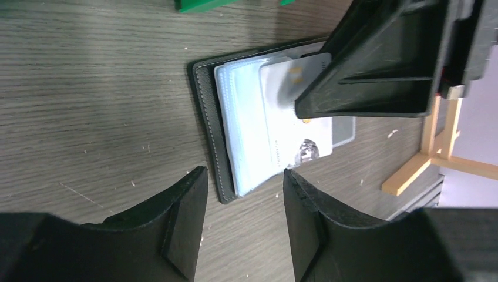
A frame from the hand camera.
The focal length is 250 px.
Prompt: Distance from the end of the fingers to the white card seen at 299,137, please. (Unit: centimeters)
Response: about 7.9cm

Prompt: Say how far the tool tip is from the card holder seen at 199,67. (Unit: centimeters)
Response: about 7.0cm

